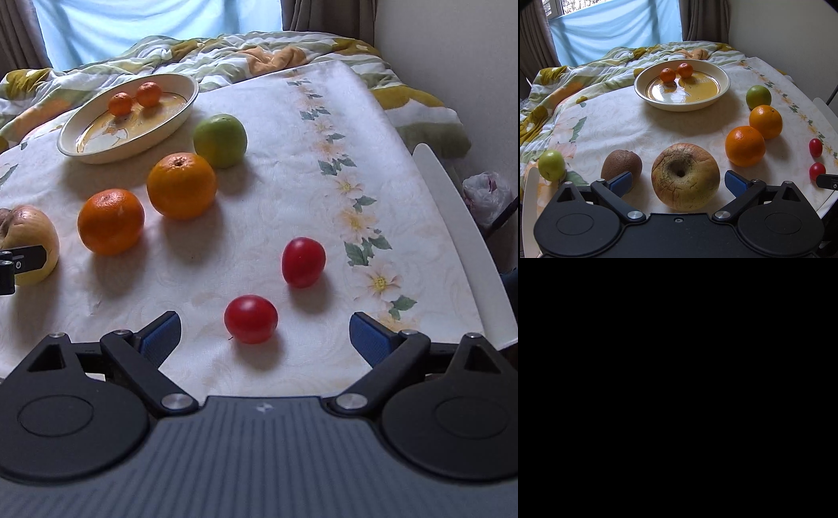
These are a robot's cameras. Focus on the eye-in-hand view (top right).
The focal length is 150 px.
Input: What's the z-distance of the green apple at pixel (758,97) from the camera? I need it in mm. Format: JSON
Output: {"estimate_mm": 234}
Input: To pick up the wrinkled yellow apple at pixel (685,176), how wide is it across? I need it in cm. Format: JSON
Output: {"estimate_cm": 6.6}
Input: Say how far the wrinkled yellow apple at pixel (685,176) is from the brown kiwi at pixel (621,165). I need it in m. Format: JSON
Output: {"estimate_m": 0.081}
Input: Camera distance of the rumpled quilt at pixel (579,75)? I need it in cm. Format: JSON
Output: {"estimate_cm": 66.8}
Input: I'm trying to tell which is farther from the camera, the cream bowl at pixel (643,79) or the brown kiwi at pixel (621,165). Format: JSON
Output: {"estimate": "cream bowl"}
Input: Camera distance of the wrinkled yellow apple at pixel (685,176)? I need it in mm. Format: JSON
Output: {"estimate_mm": 128}
